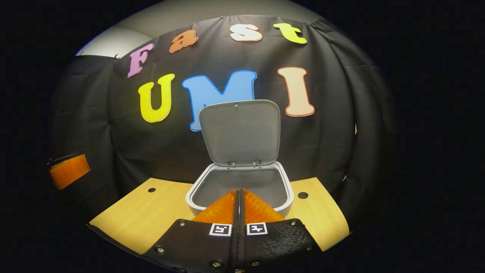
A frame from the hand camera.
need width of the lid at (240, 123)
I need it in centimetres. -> 20.1cm.
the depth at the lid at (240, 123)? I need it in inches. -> 11.7in.
